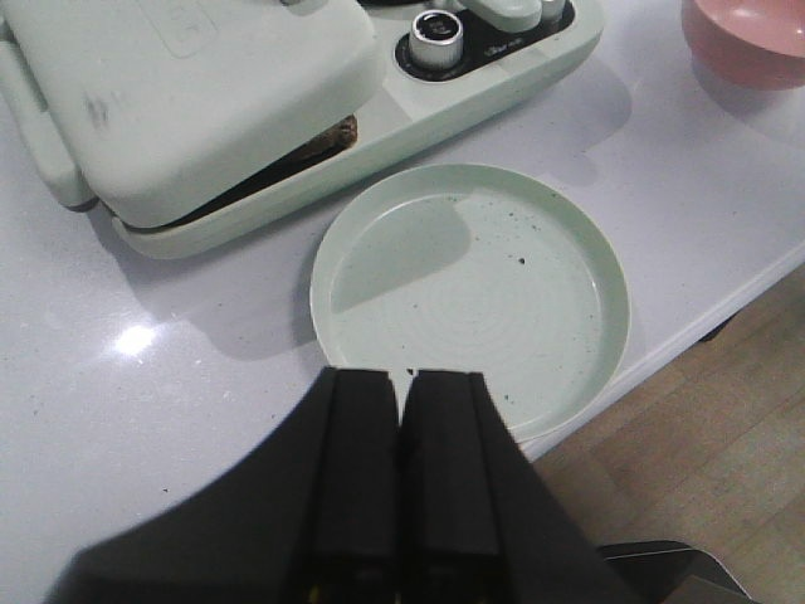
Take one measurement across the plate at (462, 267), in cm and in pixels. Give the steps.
Physical size ≈ 18.4 cm
Edges: (322, 240), (624, 343)
Size in pixels = √((624 - 322)² + (343 - 240)²) = 319 px
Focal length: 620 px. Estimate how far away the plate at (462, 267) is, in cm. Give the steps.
Depth = focal length × physical size / size in pixels = 620 × 18.4 / 319 = 35.8 cm
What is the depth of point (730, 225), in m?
0.410
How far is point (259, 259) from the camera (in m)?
0.386
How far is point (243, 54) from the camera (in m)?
0.310
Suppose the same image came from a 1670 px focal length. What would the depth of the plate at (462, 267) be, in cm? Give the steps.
Depth = focal length × physical size / size in pixels = 1670 × 18.4 / 319 = 96.3 cm
